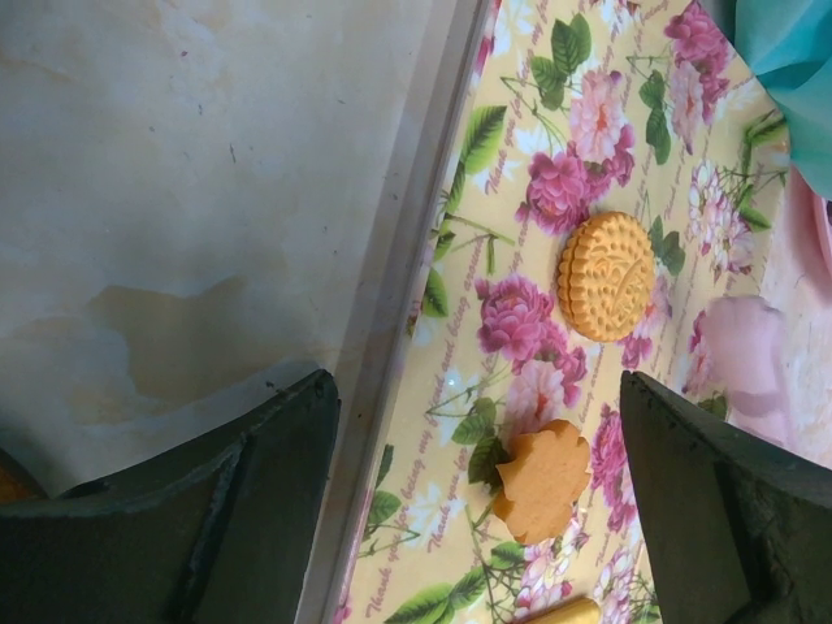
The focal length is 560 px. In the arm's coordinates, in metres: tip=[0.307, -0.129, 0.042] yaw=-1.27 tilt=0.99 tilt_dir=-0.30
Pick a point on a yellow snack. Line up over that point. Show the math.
Yellow snack: at (546, 477)
Spot straight below the gripper: (419, 369)
Offset right in the image ≈ 0.044 m
Offset up in the image ≈ -0.042 m
Image right, in the arm's axes = (cos(yaw), sin(yaw)) = (cos(-1.27), sin(-1.27)) = (0.296, -0.955)
Image up, in the arm's axes = (-sin(yaw), cos(yaw)) = (0.955, 0.296)
Move = offset right · image right + offset up · image up = 0.044 · (0.296, -0.955) + (-0.042) · (0.955, 0.296) = (-0.027, -0.054) m
New position = tip + move = (0.307, -0.129) + (-0.027, -0.054) = (0.280, -0.183) m
Distance to move = √((-0.027)² + (-0.054)²) = 0.060 m
Lined up before the move (within 0.02 m)? 0.060 ≥ 0.02, so no
